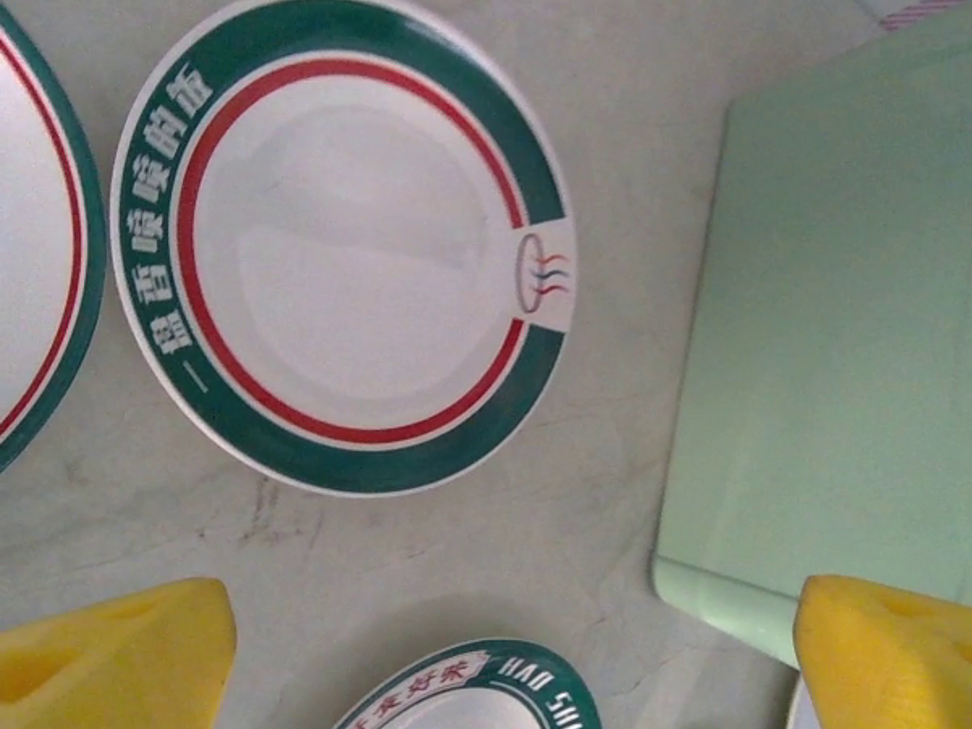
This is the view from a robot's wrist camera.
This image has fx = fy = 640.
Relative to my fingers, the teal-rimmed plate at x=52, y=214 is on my left.
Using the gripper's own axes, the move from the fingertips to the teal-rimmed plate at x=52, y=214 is 13.2 cm to the left, 3.4 cm up and 11.5 cm forward.
